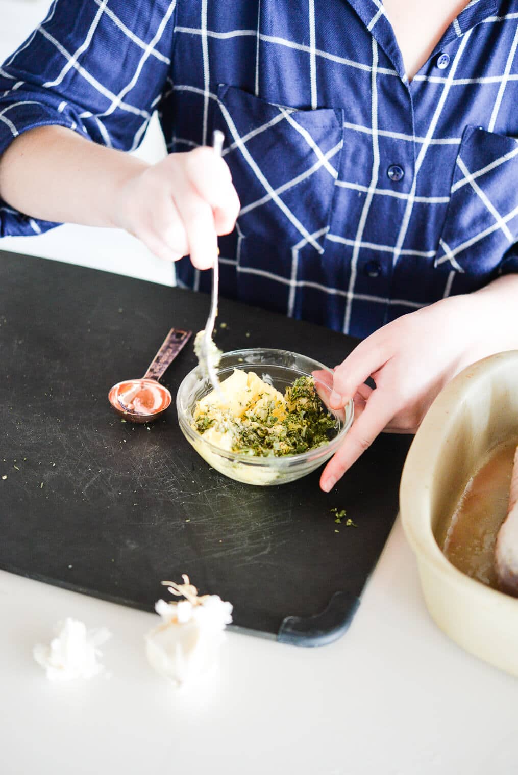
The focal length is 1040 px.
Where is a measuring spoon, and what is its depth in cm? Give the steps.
Position in the image: (149, 386)
Endpoints: (125, 418), (185, 331)
Size in the image = sqrt((185 - 125)^2 + (418 - 331)^2) = 106 px
Real size ≈ 7.2 cm
Depth = focal length * real size / size in the image = 1040 * 7.2 / 106 = 70.6 cm
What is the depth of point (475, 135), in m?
0.773
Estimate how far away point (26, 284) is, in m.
0.811
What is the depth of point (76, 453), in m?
0.659
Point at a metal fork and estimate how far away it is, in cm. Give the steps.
Position in the image: (215, 292)
Endpoints: (217, 129), (219, 396)
Size in the image = sqrt((219 - 217)^2 + (396 - 129)^2) = 267 px
Real size ≈ 16.6 cm
Depth = focal length * real size / size in the image = 1040 * 16.6 / 267 = 64.7 cm
